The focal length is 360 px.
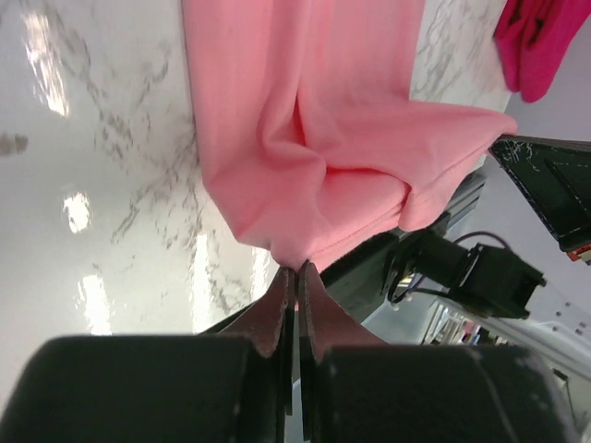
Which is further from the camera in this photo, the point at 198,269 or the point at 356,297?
the point at 356,297

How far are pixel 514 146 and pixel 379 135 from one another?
104 mm

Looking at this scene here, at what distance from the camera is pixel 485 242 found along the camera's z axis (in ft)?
2.516

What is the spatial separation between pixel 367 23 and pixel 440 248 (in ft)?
1.128

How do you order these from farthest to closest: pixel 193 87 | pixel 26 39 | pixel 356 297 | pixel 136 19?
pixel 356 297 > pixel 193 87 > pixel 136 19 > pixel 26 39

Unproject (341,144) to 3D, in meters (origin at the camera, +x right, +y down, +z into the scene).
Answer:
(0.023, -0.045, 0.207)

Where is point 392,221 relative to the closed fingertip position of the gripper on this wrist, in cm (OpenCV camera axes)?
(4.8, -2.0, 3.4)

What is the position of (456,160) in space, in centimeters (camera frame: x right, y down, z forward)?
(9.0, -3.6, 20.9)

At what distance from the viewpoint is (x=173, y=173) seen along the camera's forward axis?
0.556 ft

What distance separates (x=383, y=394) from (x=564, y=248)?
0.270 m

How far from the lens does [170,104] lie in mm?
154

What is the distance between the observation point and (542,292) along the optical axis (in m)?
0.430

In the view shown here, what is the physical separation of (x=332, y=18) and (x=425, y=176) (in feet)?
0.339

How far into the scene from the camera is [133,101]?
0.463 ft

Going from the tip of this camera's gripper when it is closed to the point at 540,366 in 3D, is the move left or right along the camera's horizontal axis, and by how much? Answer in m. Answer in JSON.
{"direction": "right", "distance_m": 0.023}

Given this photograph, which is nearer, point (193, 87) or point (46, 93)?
point (46, 93)

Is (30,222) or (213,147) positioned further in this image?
(213,147)

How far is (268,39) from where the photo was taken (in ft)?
0.570

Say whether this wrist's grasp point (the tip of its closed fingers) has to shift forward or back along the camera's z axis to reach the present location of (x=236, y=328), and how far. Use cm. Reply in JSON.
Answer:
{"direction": "back", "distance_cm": 7.0}

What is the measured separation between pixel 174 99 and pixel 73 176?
51 mm

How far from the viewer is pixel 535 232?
70.6 cm

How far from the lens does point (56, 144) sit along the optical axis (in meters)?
0.127

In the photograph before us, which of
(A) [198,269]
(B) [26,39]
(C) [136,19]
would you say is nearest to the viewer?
(B) [26,39]

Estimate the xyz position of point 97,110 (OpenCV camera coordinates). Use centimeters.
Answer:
(-7.5, -4.2, 13.3)

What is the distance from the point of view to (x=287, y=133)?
0.201 m

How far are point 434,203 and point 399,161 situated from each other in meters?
0.029

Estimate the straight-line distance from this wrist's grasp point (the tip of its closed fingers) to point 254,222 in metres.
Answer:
0.027
